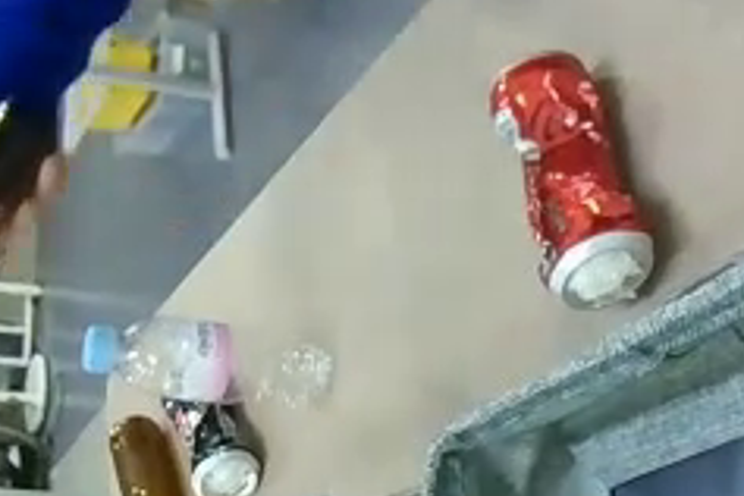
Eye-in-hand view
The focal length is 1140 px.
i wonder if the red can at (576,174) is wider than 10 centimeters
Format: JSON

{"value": false}

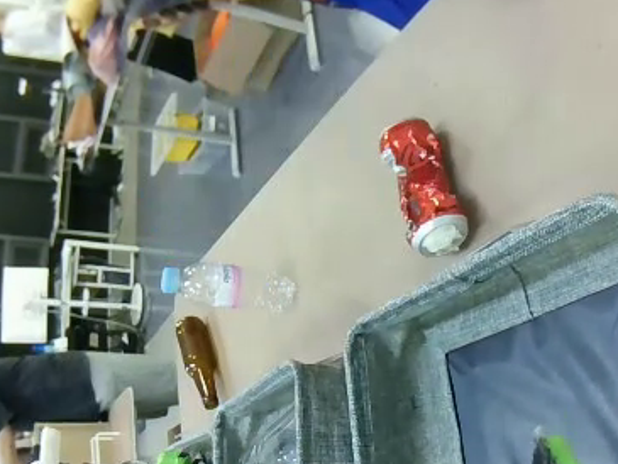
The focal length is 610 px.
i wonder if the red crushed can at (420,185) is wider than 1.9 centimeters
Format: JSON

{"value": true}

